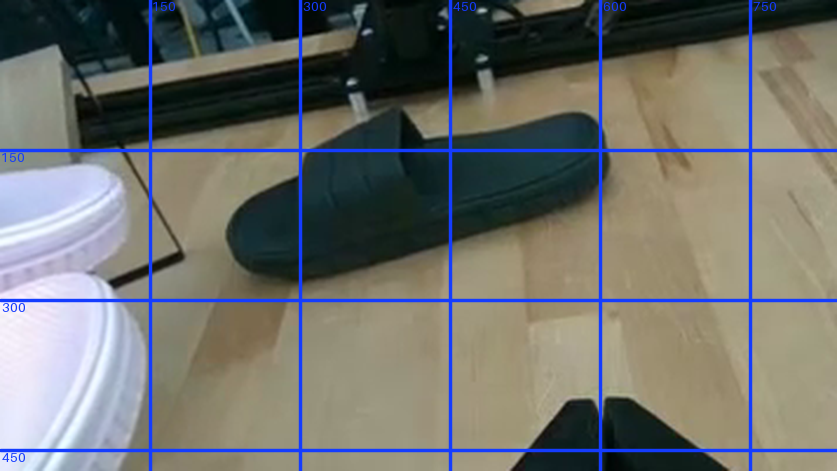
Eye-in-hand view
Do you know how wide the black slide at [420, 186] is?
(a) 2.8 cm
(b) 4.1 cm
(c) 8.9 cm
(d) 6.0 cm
c
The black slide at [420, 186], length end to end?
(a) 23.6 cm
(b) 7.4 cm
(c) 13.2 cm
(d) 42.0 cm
a
